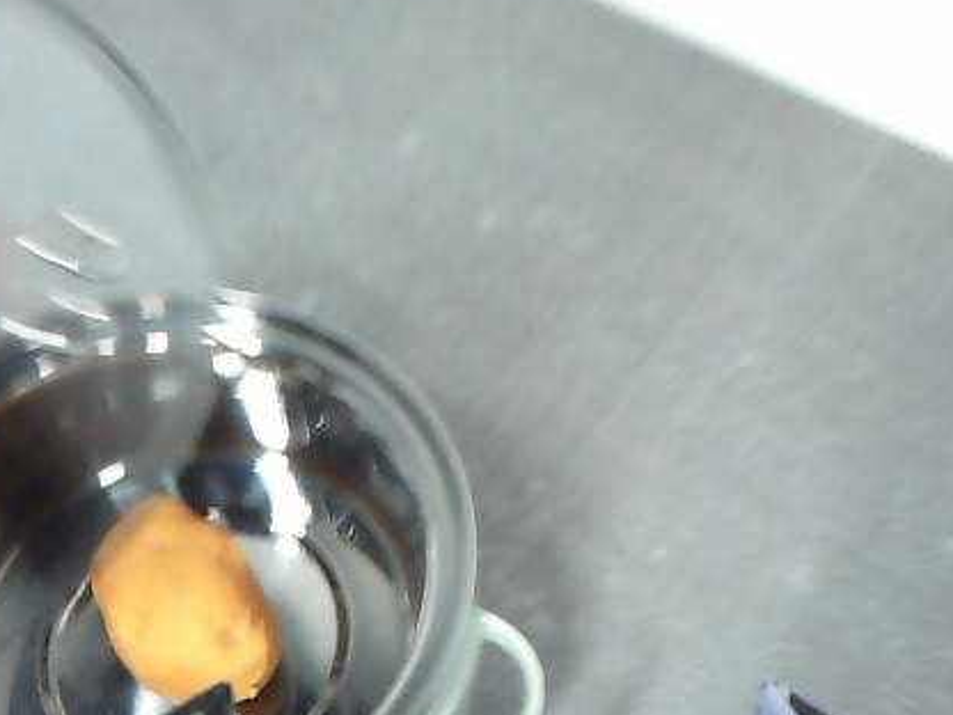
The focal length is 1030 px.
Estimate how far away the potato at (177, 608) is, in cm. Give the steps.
Real size ~ 5.9 cm
Opposite edges: (110, 641), (252, 572)
Size in the image = sqrt((252 - 110)**2 + (641 - 572)**2) = 158 px
Depth = focal length * real size / size in the image = 1030 * 5.9 / 158 = 38.5 cm
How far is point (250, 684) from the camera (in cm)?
41.4
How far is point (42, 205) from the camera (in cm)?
62.5
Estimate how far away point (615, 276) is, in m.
0.626
